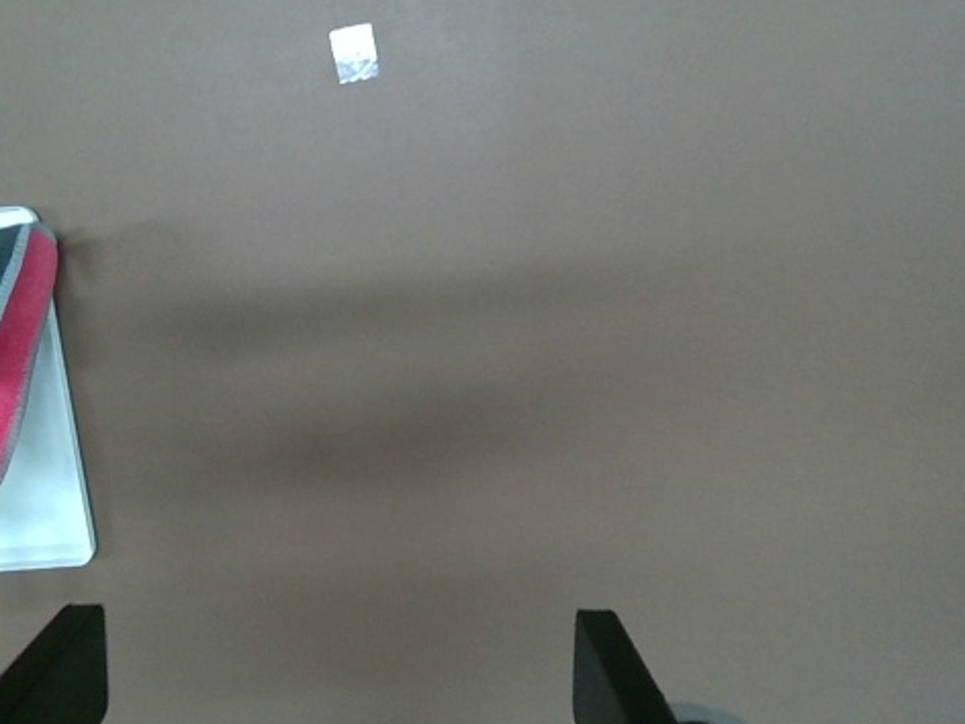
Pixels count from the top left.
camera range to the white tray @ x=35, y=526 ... 53 centimetres
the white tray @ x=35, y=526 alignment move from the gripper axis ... 23 centimetres to the left, then 11 centimetres down
